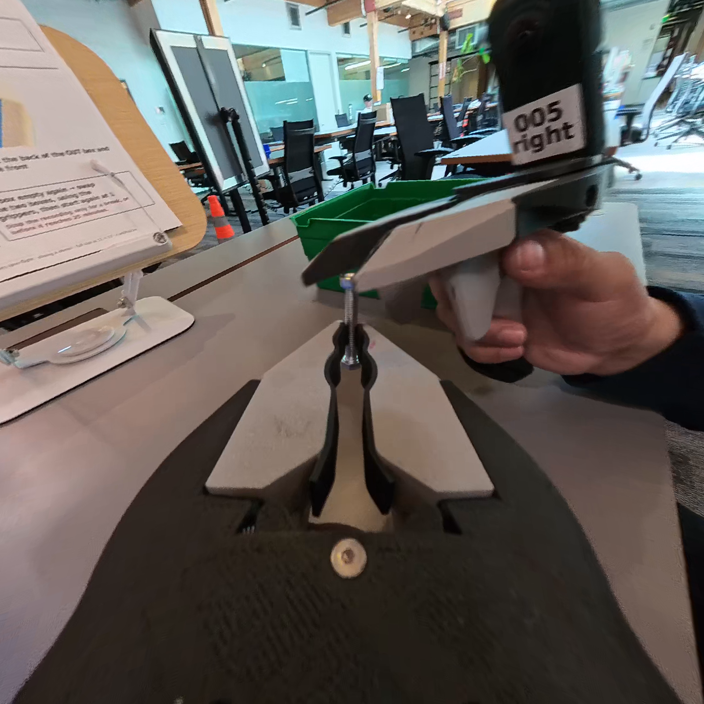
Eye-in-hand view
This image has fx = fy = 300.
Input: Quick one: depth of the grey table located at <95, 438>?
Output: ~260 millimeters
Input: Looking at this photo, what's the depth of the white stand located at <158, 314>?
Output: ~429 millimeters
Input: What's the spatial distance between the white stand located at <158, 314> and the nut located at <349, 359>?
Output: ~410 millimeters
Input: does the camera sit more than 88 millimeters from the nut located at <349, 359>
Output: Yes
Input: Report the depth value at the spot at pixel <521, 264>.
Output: ~130 millimeters
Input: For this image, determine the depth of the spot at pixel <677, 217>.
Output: ~2435 millimeters
